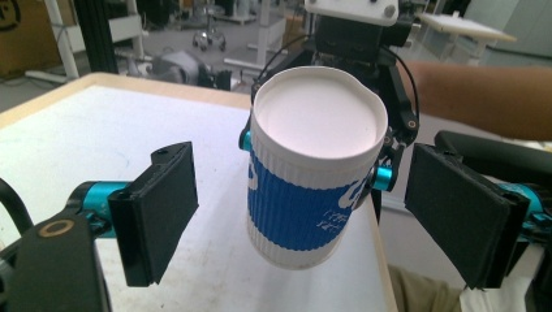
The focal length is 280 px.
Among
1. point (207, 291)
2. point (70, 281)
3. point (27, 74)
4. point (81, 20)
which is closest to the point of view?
point (70, 281)

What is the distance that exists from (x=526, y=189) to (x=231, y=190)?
0.291m

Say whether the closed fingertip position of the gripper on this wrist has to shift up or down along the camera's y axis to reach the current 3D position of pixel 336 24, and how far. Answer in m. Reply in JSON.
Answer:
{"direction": "up", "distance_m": 0.091}

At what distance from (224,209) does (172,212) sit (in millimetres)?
234

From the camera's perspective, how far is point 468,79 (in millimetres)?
304

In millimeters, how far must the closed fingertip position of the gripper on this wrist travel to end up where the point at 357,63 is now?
126

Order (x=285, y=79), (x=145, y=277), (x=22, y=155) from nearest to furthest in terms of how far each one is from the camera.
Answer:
(x=145, y=277)
(x=285, y=79)
(x=22, y=155)

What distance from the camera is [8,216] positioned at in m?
0.273

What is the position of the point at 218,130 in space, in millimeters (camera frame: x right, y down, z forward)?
(-94, -40, 455)

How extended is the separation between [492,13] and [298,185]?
5487mm

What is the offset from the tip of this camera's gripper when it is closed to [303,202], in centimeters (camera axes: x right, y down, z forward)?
(0.2, 1.3, 0.9)

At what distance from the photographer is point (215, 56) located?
9.396 feet

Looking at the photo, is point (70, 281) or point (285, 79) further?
point (285, 79)

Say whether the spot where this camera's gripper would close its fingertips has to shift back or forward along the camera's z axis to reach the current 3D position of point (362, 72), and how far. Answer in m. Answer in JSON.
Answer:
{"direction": "forward", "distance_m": 0.090}

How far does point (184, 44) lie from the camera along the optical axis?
118.84 inches

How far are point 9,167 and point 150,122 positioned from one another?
0.178 meters

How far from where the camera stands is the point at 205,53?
290.7 cm

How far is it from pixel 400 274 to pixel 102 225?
0.386 m

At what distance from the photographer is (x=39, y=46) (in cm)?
202.4

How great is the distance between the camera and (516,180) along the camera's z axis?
0.362m

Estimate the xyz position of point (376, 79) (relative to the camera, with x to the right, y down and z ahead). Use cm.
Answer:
(7.3, -5.5, 20.4)

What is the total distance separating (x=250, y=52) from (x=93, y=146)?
2981 mm

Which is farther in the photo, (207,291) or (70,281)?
(207,291)

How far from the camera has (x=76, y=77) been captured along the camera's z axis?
1.914 m

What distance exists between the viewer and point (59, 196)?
0.983 ft

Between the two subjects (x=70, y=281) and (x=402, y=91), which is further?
(x=402, y=91)

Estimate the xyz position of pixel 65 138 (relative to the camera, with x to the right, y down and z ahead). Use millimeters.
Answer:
(-292, -24, 389)
